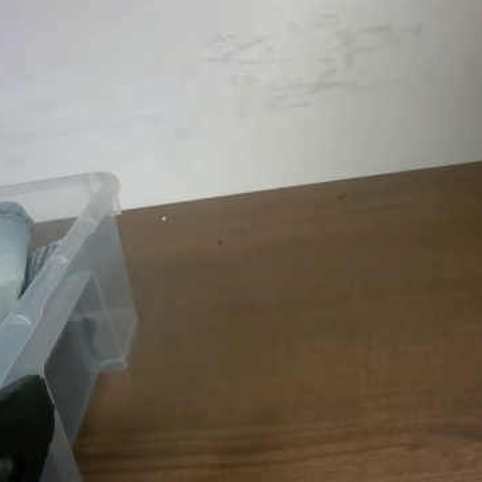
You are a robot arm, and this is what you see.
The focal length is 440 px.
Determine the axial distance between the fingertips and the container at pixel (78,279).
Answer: Roughly 148 millimeters.
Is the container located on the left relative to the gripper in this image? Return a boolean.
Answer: True
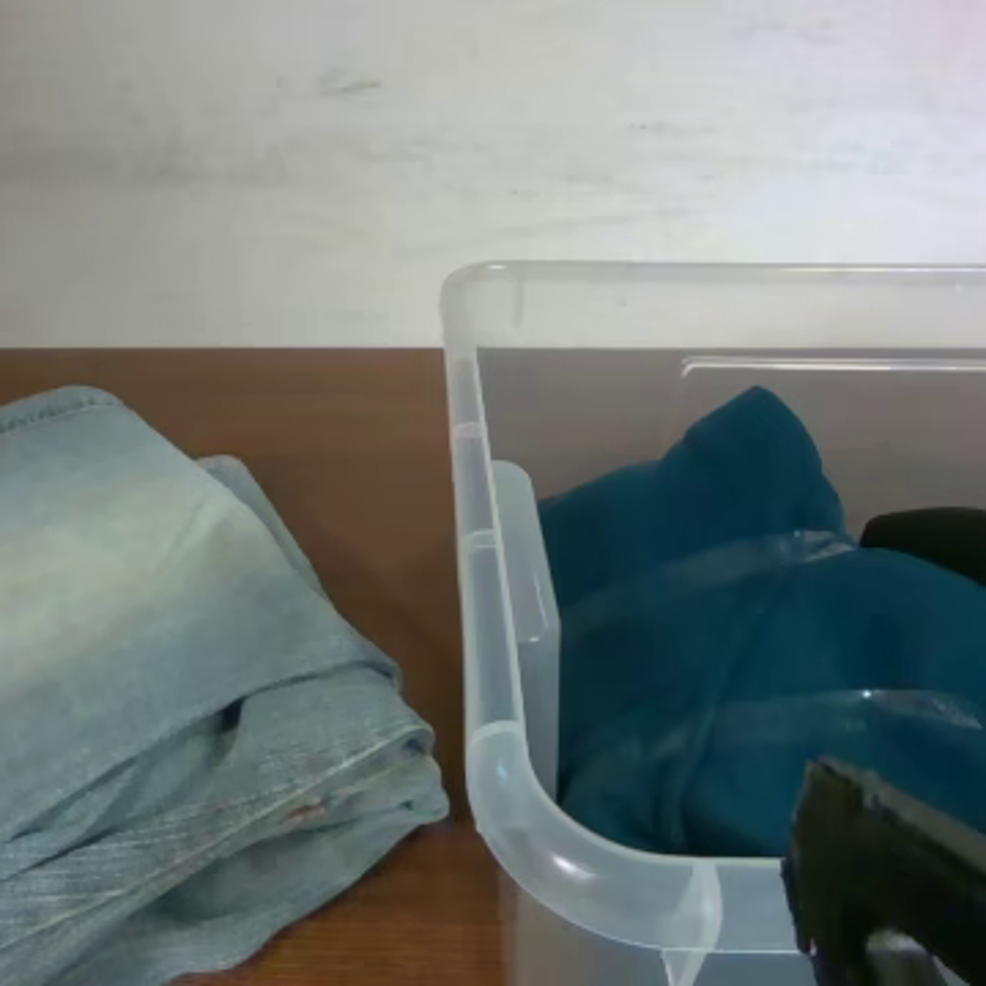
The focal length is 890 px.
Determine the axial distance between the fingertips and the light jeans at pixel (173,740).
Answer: Roughly 131 millimeters.
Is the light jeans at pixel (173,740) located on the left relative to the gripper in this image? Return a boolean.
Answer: True
